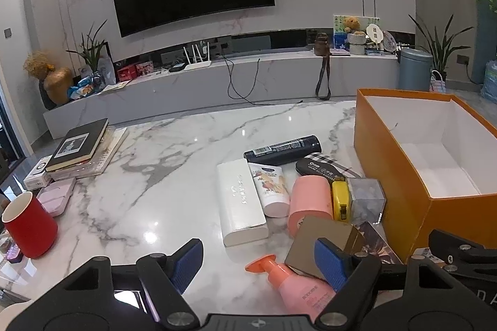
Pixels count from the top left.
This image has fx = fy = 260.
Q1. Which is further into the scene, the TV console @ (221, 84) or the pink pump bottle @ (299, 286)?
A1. The TV console

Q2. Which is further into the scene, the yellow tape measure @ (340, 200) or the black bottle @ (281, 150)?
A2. The black bottle

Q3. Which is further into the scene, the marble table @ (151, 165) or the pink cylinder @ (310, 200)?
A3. The marble table

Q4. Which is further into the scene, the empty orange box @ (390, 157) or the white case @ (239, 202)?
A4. The white case

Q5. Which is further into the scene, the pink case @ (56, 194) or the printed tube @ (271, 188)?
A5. The pink case

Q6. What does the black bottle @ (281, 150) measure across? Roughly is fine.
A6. 4cm

